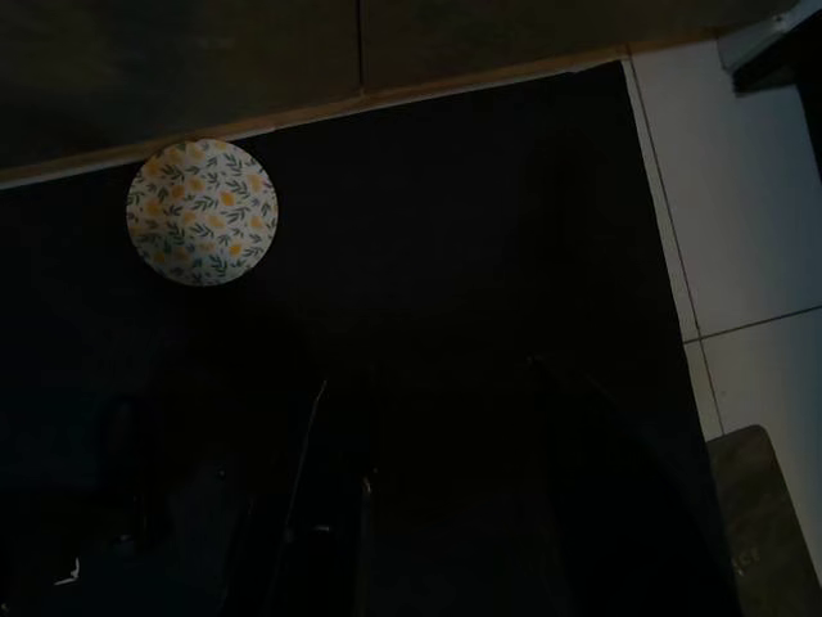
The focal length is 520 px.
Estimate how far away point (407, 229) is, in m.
0.683
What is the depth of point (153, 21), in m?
0.403
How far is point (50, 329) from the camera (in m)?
0.657
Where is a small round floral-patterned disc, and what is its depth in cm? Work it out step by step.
Pixel: (201, 206)
Edges: (127, 212), (278, 212)
Span in the image = 278 - 127 = 151 px
Actual span ≈ 19.1 cm
Distance from the camera = focal length * actual span / span in the image = 520 * 19.1 / 151 = 65.8 cm
